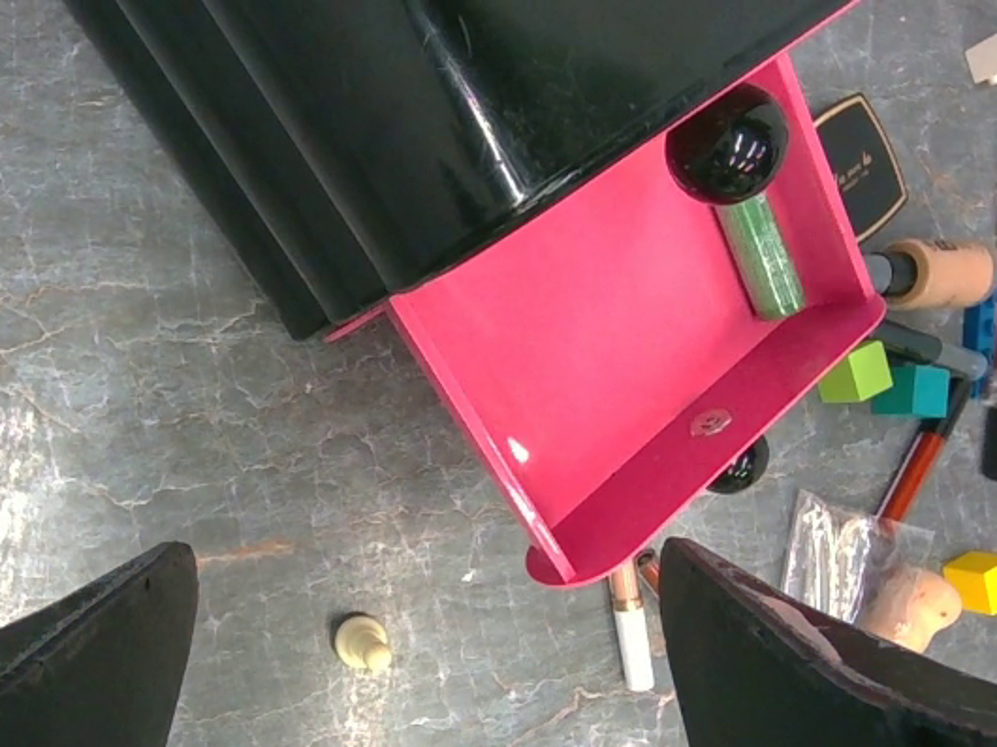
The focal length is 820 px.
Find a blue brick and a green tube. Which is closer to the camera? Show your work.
Blue brick: pixel (917, 396), depth ≈ 41.3 cm
Green tube: pixel (751, 230), depth ≈ 30.7 cm
Depths: 30.7 < 41.3
Closer to the camera: green tube
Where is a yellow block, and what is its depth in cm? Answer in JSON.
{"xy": [982, 572], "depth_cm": 43.6}
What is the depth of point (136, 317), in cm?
30.5
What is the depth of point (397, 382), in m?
0.342
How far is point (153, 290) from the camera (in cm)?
30.7
